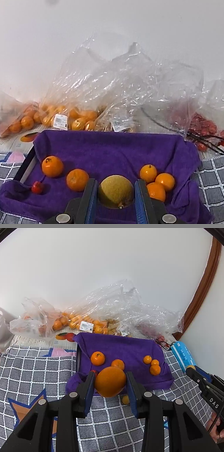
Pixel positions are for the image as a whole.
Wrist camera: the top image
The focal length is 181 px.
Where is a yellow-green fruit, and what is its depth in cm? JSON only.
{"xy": [116, 192], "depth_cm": 11.2}
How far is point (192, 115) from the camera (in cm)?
36.0
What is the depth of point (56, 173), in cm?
33.3
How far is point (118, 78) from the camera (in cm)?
41.0
